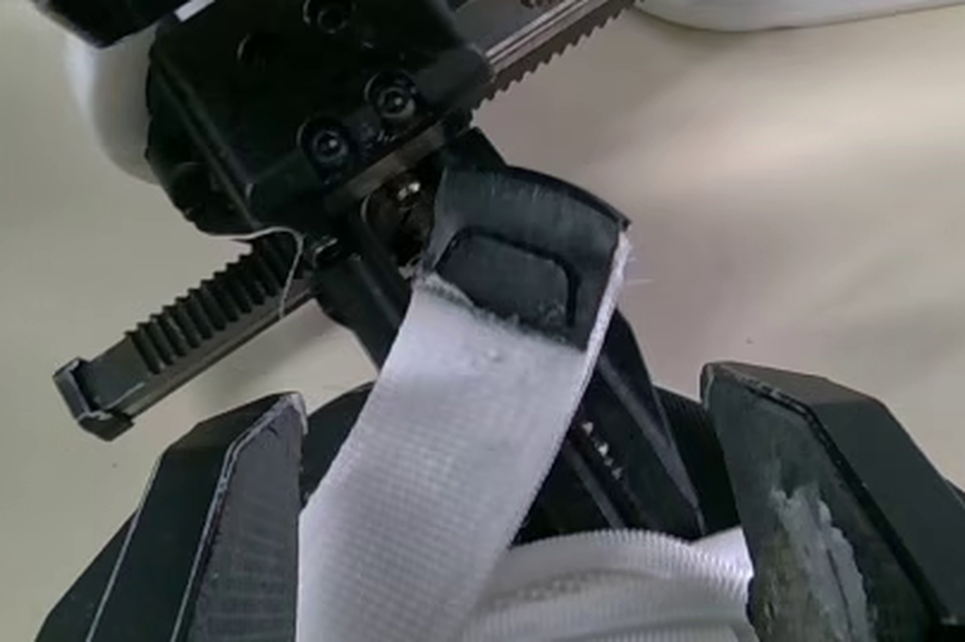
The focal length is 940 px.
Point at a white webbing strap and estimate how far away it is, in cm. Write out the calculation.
Position in the image: (407, 526)
Opposite edges: (321, 485), (492, 569)
Size in pixels = sqrt((492 - 321)**2 + (569 - 485)**2) = 191 px
True size ~ 2.3 cm
Distance = focal length * true size / size in pixels = 940 * 2.3 / 191 = 11.3 cm
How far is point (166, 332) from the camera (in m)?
0.142
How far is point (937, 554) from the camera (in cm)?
6.4
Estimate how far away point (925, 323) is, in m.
0.145
